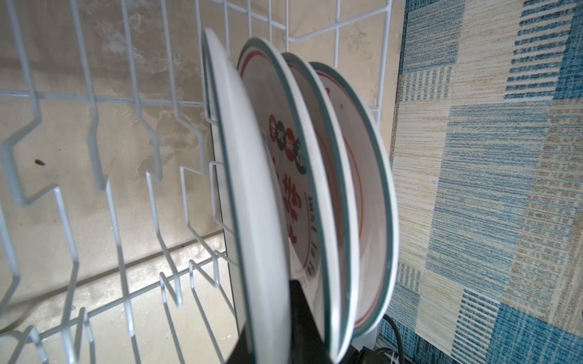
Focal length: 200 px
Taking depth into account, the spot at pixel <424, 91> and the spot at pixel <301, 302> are sixty centimetres apart.
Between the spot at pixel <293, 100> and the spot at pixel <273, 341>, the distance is eight centimetres.
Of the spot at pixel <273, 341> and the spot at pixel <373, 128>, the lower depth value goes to the spot at pixel <273, 341>.
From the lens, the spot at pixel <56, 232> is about fifteen centimetres away.
